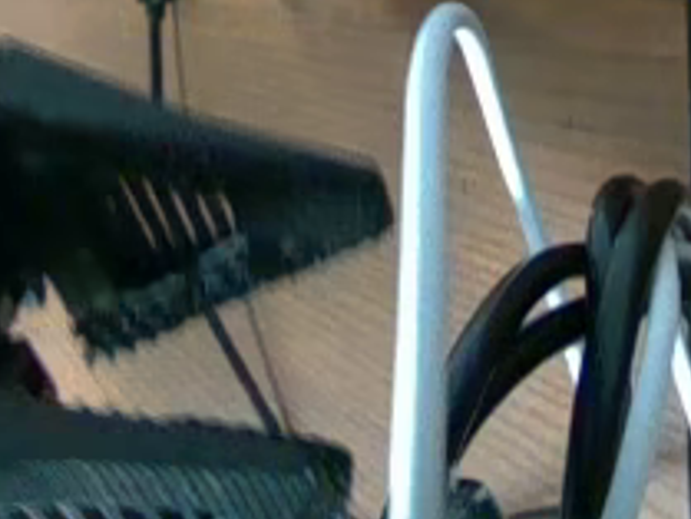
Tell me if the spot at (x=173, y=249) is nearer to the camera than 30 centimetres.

Yes

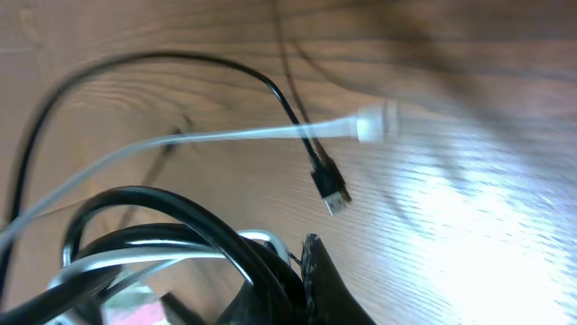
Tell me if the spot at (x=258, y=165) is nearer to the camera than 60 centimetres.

Yes

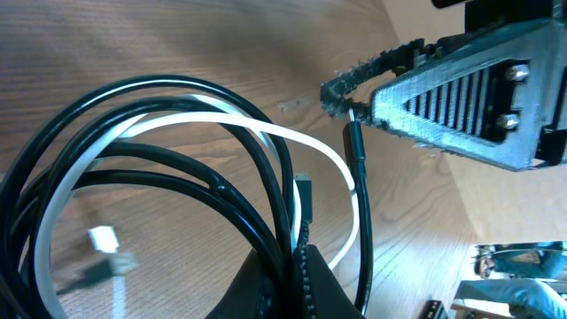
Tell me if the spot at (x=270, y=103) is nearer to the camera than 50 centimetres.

Yes

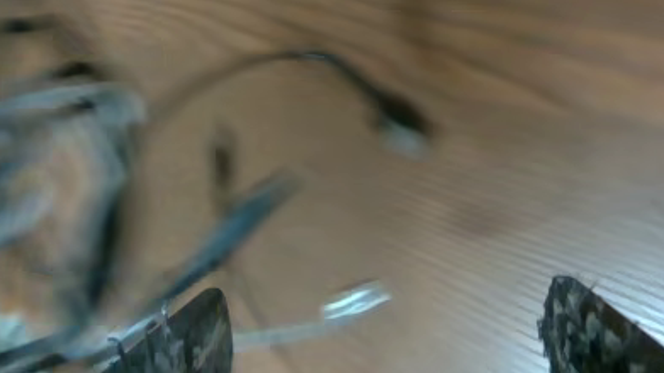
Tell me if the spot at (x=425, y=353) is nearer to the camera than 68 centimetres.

Yes

